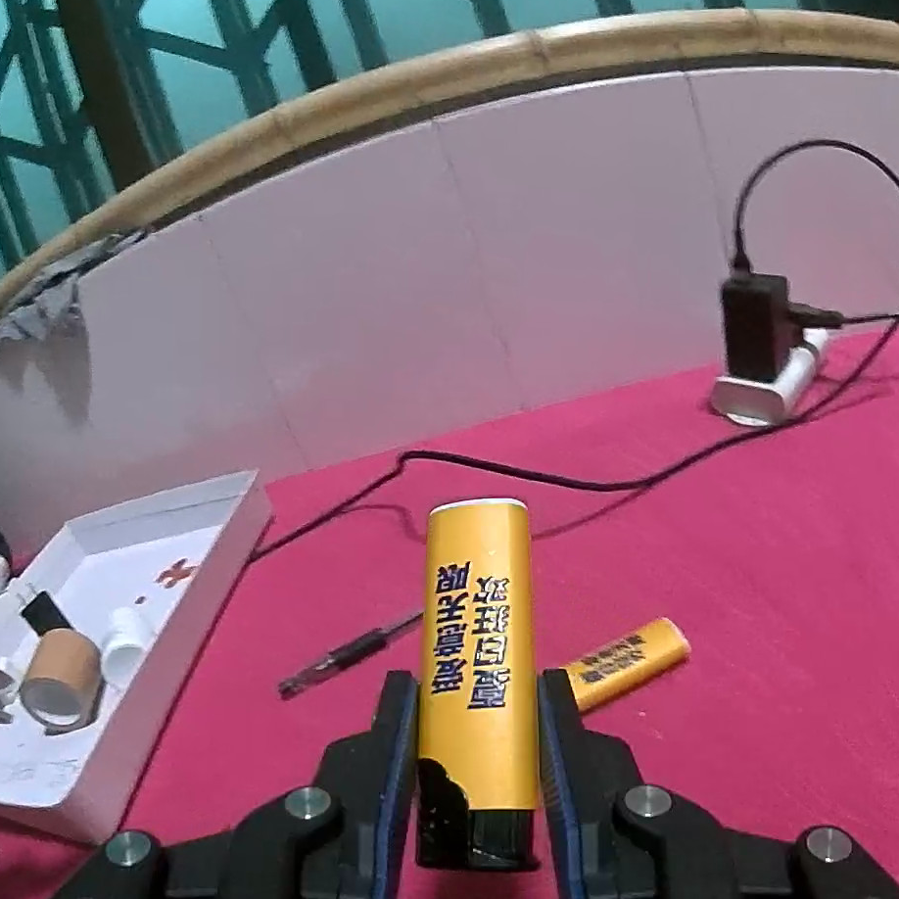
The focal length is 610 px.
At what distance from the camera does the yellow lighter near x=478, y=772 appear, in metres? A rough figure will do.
0.10 metres
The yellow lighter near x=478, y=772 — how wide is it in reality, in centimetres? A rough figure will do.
2 centimetres
